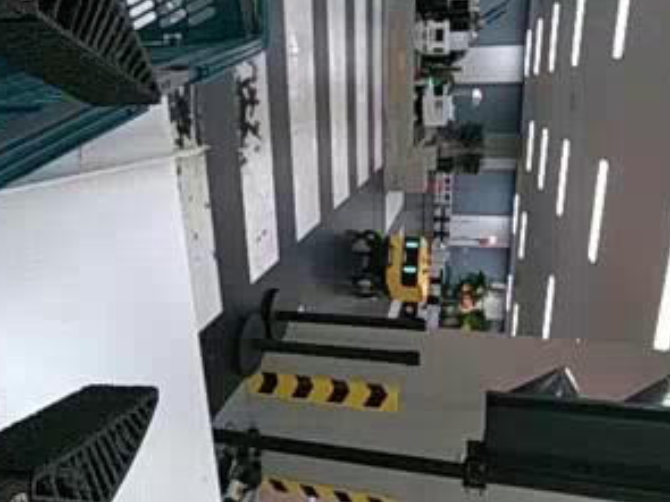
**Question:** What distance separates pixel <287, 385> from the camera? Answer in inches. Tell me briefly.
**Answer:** The distance between the lens and pixel <287, 385> is 100.4 in.

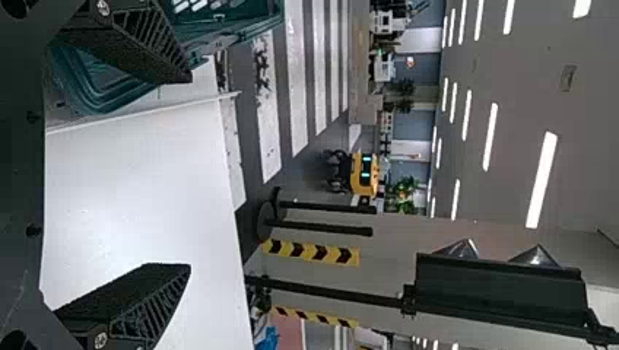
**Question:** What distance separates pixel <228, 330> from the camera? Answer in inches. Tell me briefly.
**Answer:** The distance between the lens and pixel <228, 330> is 24.1 in.

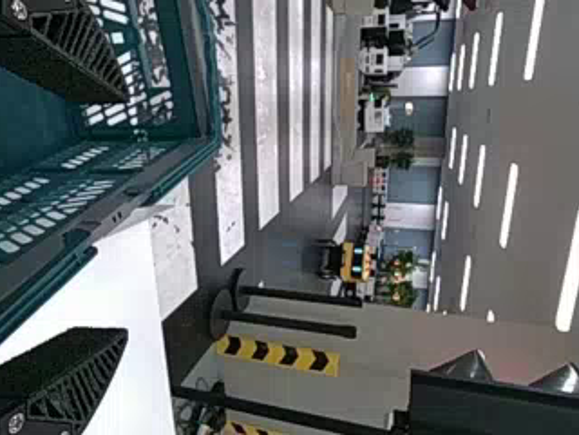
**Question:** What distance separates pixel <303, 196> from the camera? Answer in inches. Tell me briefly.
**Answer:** The distance between the lens and pixel <303, 196> is 182.8 in.

